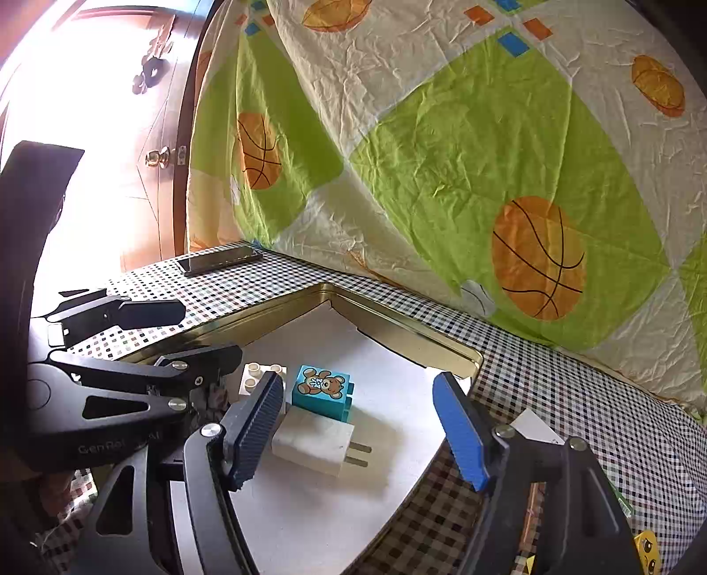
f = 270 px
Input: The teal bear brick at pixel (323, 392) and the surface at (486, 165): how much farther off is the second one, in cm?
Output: about 10.3 centimetres
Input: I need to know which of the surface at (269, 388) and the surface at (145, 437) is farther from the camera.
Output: the surface at (269, 388)
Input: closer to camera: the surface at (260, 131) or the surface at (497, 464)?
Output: the surface at (497, 464)
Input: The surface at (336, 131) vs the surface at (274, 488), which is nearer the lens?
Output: the surface at (274, 488)
